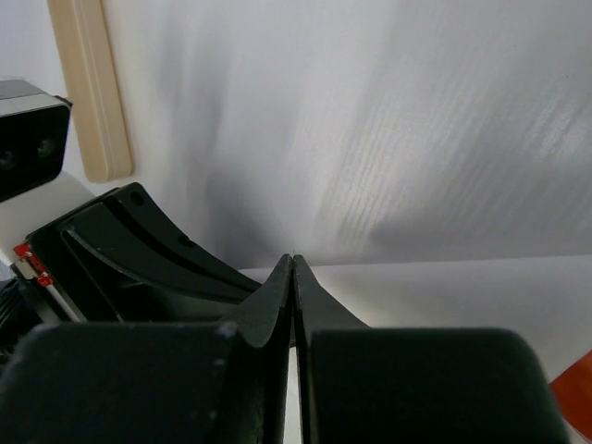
Of point 406,241 and point 20,334, the more distant from the viewpoint is point 20,334.
Ranking point 267,37 and point 324,414 by depth, the farther comes out as point 267,37.
Between point 30,52 and point 460,111, the one closer to the camera is point 460,111.
The picture puts point 129,321 at a depth of 6.6in.
The direct distance between point 267,37 and point 20,334 works out to 7.7in.
The distance separating point 406,241 and point 324,414 is roughly 5.1in.
From point 460,111 to point 129,321 it is 6.5in.
